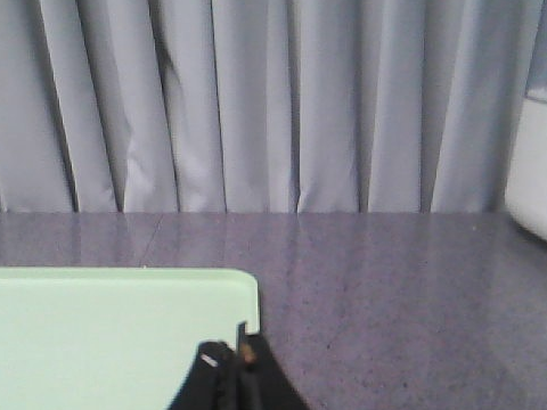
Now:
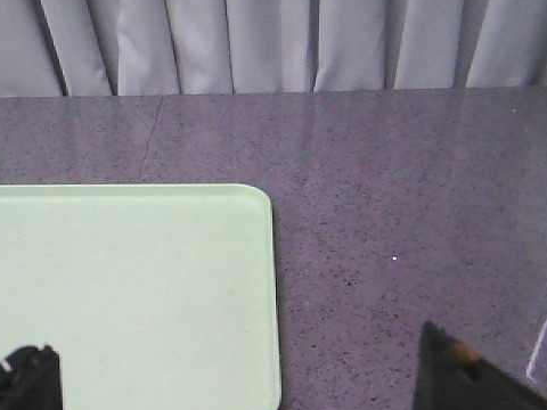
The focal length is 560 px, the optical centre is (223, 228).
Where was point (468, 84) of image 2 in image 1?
[433, 209]
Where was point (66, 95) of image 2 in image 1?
[77, 211]
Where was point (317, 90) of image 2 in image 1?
[299, 211]
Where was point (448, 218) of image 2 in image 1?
[417, 301]
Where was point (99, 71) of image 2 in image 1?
[109, 190]
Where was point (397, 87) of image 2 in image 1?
[370, 210]
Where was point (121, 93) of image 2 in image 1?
[126, 210]
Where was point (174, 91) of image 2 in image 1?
[174, 209]
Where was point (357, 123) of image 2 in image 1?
[335, 235]
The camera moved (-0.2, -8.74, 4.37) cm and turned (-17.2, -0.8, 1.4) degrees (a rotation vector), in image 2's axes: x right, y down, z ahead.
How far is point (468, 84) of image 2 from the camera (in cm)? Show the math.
Same point in image 1: (433, 209)
Lens distortion: small
Corrected for the turn = (433, 209) rotated by (17.2, 0.8, -1.4) degrees = (452, 27)
Parallax in y = 27 − 84 = -57 px
Pixels from centre = 27 − 228 = -201 px
Depth = (focal length × move down − pixels from centre × move ahead) ÷ parallax = (560 × (-8.74) − (-201) × 4.37) ÷ (-57) = (-4894.4 − (-878.37)) ÷ (-57) = -4016.03 ÷ (-57) = 70.5 cm
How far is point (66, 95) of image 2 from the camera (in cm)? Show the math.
Same point in image 1: (77, 211)
Lens distortion: small
Corrected for the turn = (77, 211) rotated by (17.2, 0.8, -1.4) degrees = (75, 40)
Parallax in y = 40 − 95 = -55 px
Pixels from centre = 40 − 228 = -188 px
Depth = (focal length × move down − pixels from centre × move ahead) ÷ parallax = (560 × (-8.74) − (-188) × 4.37) ÷ (-55) = (-4894.4 − (-821.56)) ÷ (-55) = -4072.84 ÷ (-55) = 74.1 cm
